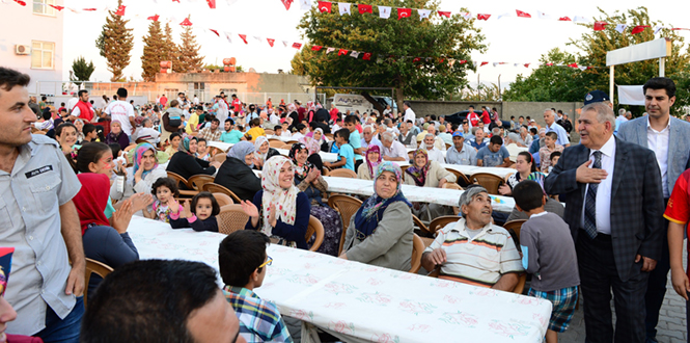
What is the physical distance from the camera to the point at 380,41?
27.4 metres

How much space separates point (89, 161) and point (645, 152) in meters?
3.66

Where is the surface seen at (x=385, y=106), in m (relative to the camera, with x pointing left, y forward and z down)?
(-2.29, 27.97, -3.67)

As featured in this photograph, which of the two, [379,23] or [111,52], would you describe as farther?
[111,52]

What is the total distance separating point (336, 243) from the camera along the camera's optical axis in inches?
183

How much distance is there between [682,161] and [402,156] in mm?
5473

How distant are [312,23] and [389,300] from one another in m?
29.0

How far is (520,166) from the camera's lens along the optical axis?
18.4ft

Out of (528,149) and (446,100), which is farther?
(446,100)

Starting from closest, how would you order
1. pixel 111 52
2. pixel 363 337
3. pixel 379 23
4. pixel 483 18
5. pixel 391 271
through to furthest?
pixel 363 337 < pixel 391 271 < pixel 483 18 < pixel 379 23 < pixel 111 52

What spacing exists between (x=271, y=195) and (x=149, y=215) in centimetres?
166

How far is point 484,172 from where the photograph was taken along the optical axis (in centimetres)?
720

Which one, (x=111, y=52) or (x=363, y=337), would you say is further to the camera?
(x=111, y=52)

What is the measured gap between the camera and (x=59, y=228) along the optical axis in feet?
7.14

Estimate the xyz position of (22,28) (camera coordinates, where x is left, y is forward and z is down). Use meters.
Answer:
(16.95, 25.94, -7.49)

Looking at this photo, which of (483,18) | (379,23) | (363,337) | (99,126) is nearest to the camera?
(363,337)

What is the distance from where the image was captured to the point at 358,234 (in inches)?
153

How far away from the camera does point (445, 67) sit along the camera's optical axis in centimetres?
2933

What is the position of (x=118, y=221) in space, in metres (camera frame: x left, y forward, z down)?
(1.31, 2.86, 0.29)

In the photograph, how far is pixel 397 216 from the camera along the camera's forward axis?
3604 mm

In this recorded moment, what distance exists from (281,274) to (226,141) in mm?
8790

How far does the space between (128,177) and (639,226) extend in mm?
5467

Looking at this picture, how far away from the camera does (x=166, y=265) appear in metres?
1.08
